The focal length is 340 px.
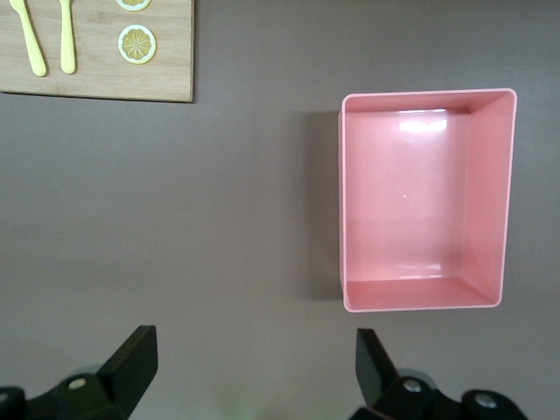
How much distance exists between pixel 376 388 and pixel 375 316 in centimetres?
54.3

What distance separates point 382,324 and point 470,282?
170 millimetres

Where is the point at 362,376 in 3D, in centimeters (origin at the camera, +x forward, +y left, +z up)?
(13.6, -3.2, -6.7)

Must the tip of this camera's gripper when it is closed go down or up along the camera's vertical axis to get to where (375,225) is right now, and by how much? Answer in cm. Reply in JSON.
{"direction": "up", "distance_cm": 3.5}

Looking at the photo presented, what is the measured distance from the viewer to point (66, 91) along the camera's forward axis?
0.557 metres

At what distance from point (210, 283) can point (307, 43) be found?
1.459 ft

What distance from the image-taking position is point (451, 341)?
24.79 inches

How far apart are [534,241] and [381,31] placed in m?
0.452

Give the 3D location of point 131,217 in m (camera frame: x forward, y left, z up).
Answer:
(0.600, 0.267, -0.011)

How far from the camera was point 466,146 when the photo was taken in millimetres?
570

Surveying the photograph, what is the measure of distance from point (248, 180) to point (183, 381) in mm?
412

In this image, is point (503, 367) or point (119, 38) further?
point (503, 367)

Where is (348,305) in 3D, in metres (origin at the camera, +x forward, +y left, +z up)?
(0.524, -0.103, -0.146)

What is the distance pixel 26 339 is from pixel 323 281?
22.70 inches

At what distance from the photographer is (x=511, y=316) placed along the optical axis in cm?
61.9

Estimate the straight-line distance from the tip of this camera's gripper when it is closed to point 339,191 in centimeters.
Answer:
44.8

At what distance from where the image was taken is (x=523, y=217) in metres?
0.588

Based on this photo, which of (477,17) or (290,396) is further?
(290,396)

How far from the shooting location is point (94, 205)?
1.957ft

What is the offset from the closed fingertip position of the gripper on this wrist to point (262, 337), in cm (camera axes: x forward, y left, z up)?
(47.0, 2.5, -17.7)

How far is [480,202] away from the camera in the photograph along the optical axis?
1.805ft

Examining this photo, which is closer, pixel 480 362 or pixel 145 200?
pixel 145 200

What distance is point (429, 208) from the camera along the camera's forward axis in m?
0.588

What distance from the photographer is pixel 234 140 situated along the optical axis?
0.575 meters

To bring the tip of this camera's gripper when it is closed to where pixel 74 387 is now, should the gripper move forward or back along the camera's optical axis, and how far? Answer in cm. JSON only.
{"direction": "back", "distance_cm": 6.2}
